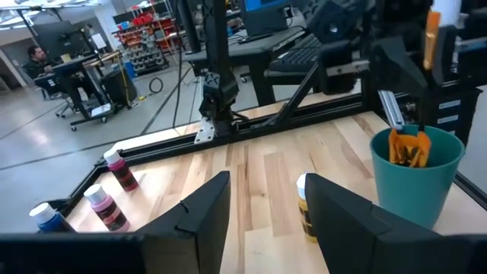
How far should I advance the hand so its fingertips are level with the teal cup at <415, 179> (millimeters)? Answer in JSON.
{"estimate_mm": 119}

How far left or right of the fingertips is the teal cup at <415, 179> (millimeters)? Answer in JSON. Count left as positive.
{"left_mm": -158}

